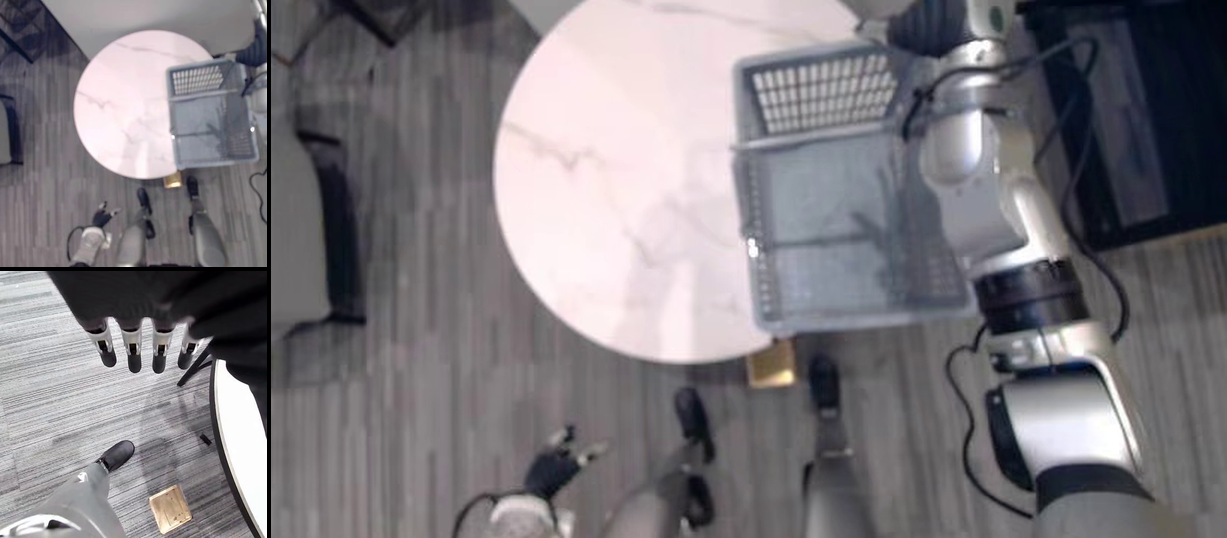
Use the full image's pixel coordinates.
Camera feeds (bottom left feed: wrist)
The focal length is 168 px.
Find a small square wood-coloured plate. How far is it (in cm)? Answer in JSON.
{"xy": [170, 509], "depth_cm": 52.3}
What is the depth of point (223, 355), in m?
0.06
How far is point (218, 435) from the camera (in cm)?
25.0
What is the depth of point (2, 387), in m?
0.56
